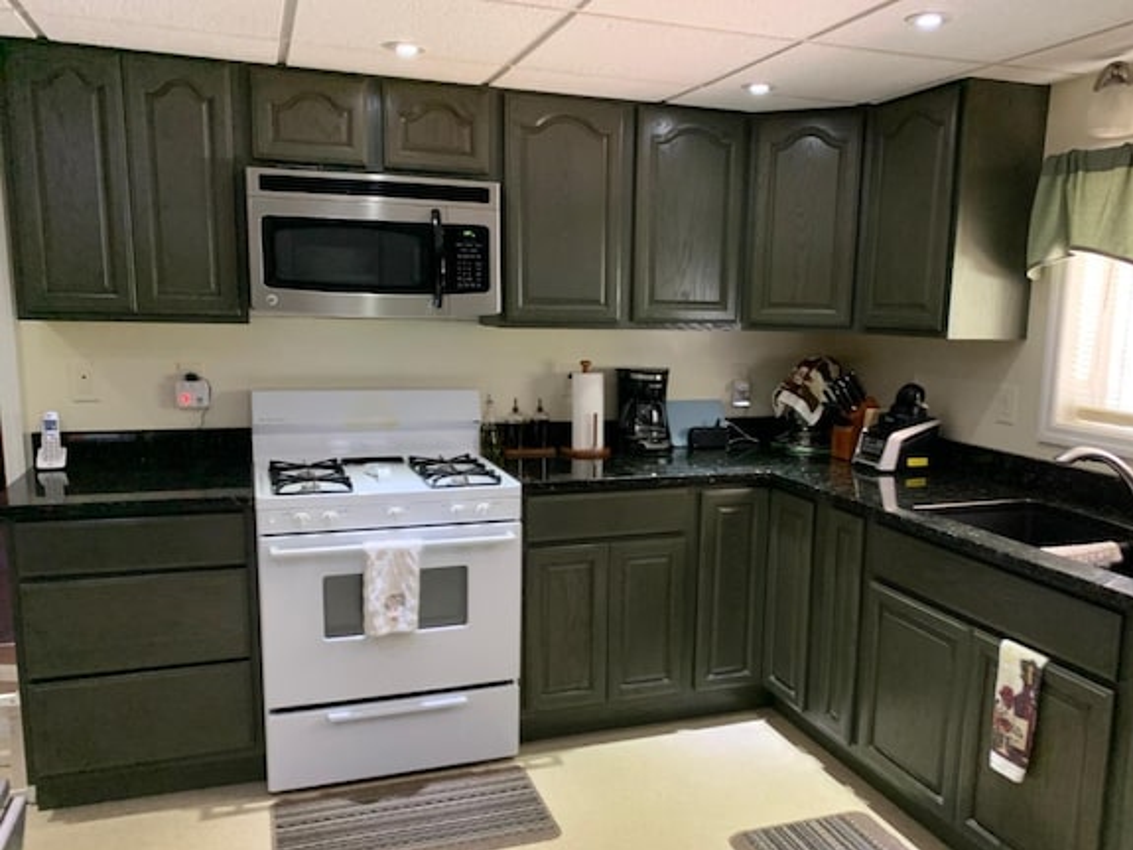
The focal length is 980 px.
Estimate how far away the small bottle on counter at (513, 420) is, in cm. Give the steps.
Endpoints: (514, 397), (514, 449)
Real size ~ 19.1 cm
Apparent size = 449 - 397 = 52 px
Depth = focal length * real size / apparent size = 980 * 19.1 / 52 = 360.0 cm
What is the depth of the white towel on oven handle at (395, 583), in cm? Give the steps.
Endpoints: (391, 542), (389, 636)
Real size ~ 27.3 cm
Apparent size = sqrt((391 - 389)**2 + (636 - 542)**2) = 94 px
Depth = focal length * real size / apparent size = 980 * 27.3 / 94 = 284.6 cm
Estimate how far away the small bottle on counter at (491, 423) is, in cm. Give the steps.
Endpoints: (490, 393), (490, 460)
Real size ~ 24.2 cm
Apparent size = 460 - 393 = 67 px
Depth = focal length * real size / apparent size = 980 * 24.2 / 67 = 354.0 cm
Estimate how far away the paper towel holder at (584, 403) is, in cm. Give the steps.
Endpoints: (587, 360), (587, 460)
Real size ~ 36.1 cm
Apparent size = 460 - 360 = 100 px
Depth = focal length * real size / apparent size = 980 * 36.1 / 100 = 353.8 cm
